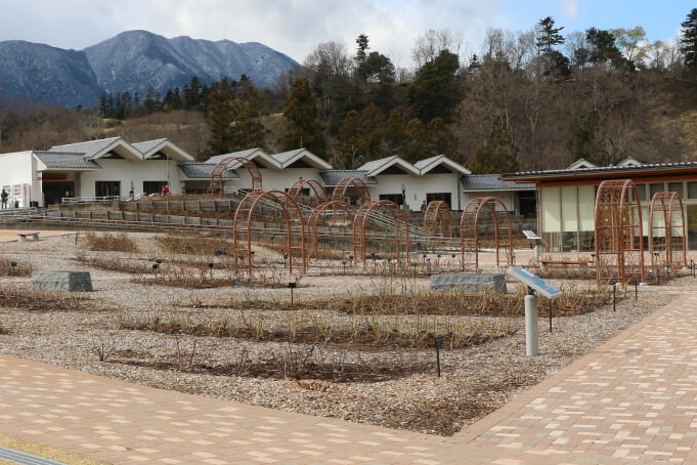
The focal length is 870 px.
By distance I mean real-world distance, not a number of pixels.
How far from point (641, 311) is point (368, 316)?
4.43m

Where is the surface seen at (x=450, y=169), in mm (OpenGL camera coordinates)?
(6902, 4248, -58661)

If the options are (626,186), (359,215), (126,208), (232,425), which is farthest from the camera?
(126,208)

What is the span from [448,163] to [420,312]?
44.0 m

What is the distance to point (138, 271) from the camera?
23305 mm

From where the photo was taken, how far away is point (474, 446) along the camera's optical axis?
6.23m

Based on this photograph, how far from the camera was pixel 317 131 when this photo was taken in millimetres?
68181

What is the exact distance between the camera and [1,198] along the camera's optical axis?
52684 mm

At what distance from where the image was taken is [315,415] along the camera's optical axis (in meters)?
7.29

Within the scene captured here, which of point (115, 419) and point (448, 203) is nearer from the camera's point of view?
point (115, 419)

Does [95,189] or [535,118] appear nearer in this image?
[95,189]

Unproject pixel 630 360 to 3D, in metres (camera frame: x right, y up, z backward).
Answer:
(3.08, -1.39, -9.51)

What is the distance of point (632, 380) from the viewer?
8.40 m

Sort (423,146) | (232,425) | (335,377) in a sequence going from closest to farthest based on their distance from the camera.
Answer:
(232,425) → (335,377) → (423,146)

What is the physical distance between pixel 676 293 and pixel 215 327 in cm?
945

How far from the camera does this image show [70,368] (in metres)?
9.56

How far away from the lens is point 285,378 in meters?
8.90

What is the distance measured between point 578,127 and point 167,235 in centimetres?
3374

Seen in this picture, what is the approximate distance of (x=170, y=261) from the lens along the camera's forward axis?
25.3m

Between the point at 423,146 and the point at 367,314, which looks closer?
the point at 367,314

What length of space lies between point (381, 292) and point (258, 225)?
83.2 ft

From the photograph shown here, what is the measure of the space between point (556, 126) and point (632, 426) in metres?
63.2

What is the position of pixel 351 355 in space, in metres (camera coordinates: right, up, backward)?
(0.04, -1.45, -10.33)
